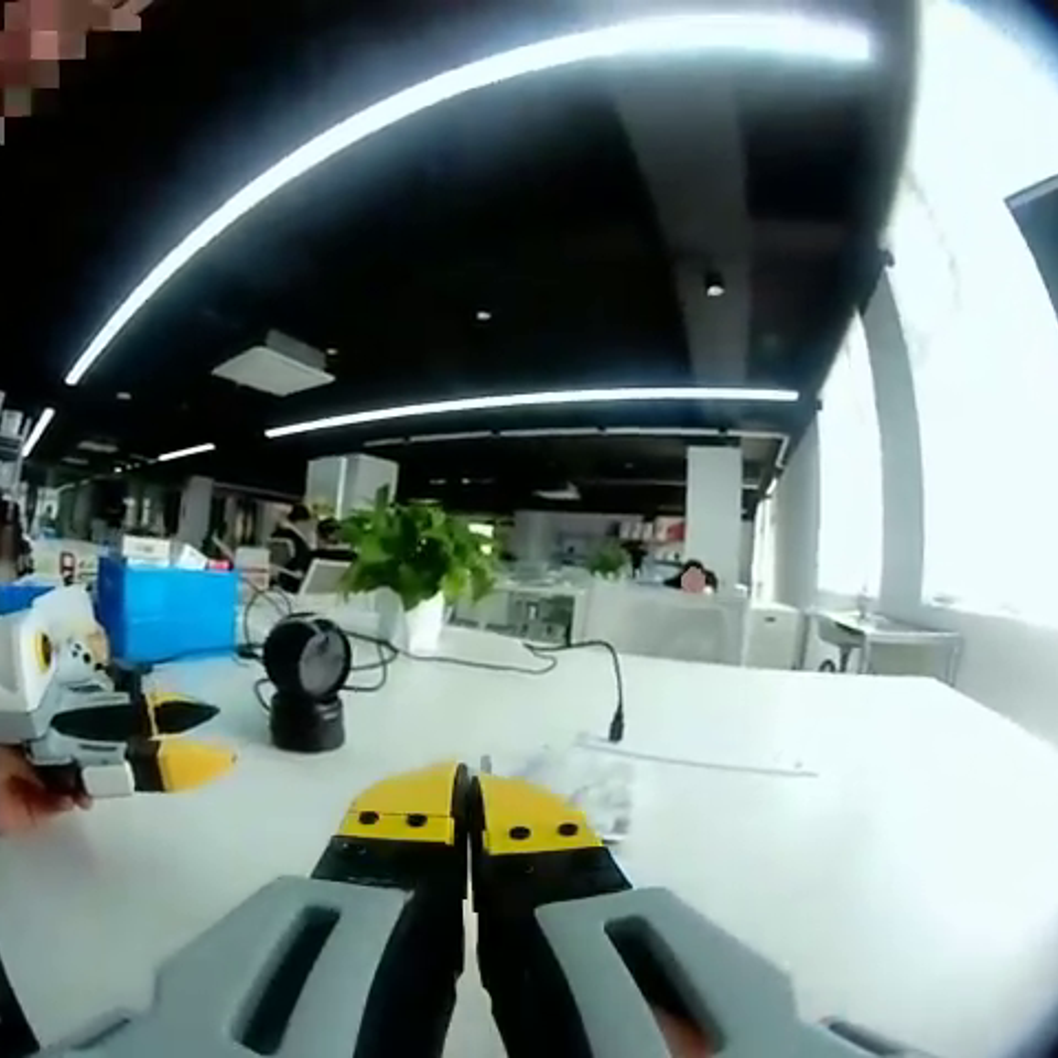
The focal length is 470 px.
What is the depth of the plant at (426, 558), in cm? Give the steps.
Real size ≈ 32.0 cm
Edge pixels: (342, 534), (492, 577)
Apparent size = sqrt((492 - 342)^2 + (577 - 534)^2) = 156 px
Distance from the camera = focal length * real size / apparent size = 470 * 32.0 / 156 = 96.4 cm
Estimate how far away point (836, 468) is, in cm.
297.6
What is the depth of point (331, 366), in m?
4.062
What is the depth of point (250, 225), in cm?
209.9
